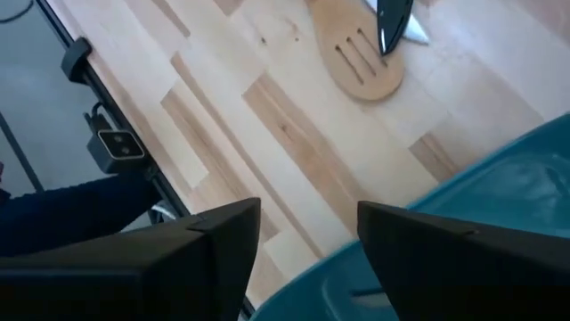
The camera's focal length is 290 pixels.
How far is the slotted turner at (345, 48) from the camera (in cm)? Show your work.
Physical size ≈ 5.5 cm
Edges: (324, 62), (376, 28)
Apparent size = √((376 − 324)² + (62 − 28)²) = 62 px
Distance = focal length × physical size / apparent size = 290 × 5.5 / 62 = 25.7 cm
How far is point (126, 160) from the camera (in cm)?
33.0
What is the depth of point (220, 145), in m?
0.326
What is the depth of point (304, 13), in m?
0.284
